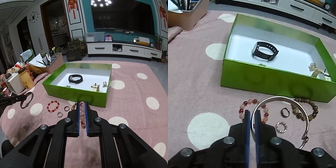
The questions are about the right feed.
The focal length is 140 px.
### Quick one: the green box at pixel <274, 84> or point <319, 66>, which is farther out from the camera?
Point <319, 66>.

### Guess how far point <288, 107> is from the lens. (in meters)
0.281 m.

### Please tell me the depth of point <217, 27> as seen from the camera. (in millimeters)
406 mm.

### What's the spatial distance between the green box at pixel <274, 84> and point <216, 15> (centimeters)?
36.7 cm.

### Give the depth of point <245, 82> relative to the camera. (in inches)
10.2 in.

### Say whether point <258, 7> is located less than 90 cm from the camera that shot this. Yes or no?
No.

